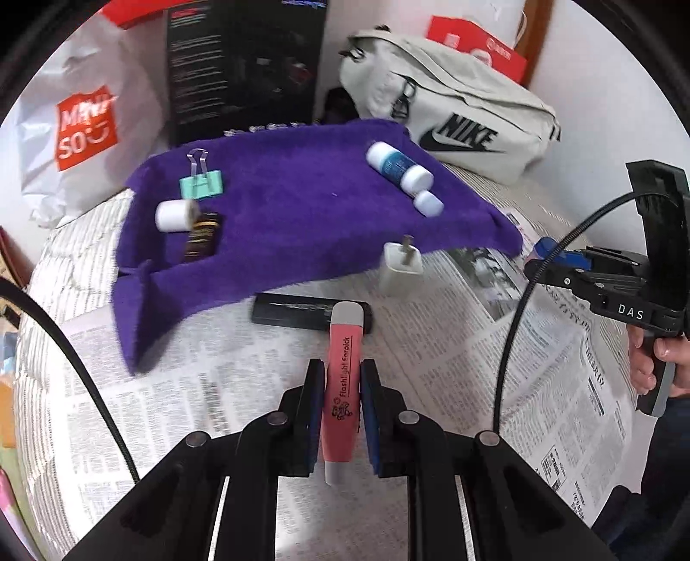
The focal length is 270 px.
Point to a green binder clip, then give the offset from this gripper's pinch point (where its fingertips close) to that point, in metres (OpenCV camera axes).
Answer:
[200, 184], offset (-0.140, -0.151, 0.089)

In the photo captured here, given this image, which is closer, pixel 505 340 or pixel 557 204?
pixel 505 340

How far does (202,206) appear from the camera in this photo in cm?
22.0

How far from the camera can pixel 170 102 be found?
21.4 centimetres

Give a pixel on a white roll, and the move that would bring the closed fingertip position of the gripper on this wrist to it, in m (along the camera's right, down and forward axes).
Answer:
(173, 215), offset (-0.140, -0.106, 0.050)

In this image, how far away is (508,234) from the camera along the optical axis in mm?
230

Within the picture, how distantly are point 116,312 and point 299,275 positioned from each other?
0.424 feet

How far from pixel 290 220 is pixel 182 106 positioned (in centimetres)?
24.3

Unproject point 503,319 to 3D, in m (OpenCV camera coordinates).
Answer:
(0.140, 0.017, 0.197)

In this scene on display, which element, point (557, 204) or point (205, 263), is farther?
point (557, 204)

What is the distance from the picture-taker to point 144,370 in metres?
0.135

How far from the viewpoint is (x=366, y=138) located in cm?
31.0

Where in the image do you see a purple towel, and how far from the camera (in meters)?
(293, 216), 0.224 meters

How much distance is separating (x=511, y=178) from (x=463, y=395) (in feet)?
1.302

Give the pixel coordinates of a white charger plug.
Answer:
(401, 267)

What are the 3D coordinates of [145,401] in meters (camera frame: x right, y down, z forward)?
(-0.123, 0.064, 0.124)

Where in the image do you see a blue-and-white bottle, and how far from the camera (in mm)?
(398, 166), 252 mm

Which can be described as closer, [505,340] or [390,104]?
[505,340]

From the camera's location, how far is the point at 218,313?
168mm

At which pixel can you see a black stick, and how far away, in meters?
(298,309), 0.166 meters

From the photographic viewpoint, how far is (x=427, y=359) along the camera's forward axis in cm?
17.0

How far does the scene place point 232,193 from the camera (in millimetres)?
235

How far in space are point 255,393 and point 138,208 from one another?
0.627 feet
